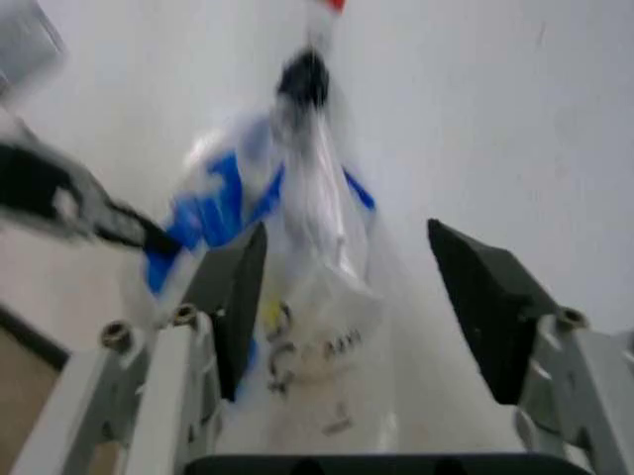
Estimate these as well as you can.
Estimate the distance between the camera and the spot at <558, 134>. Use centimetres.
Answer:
About 36.6 cm.
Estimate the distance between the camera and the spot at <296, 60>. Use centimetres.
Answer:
About 42.8 cm.
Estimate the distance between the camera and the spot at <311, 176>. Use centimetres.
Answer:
About 42.1 cm.
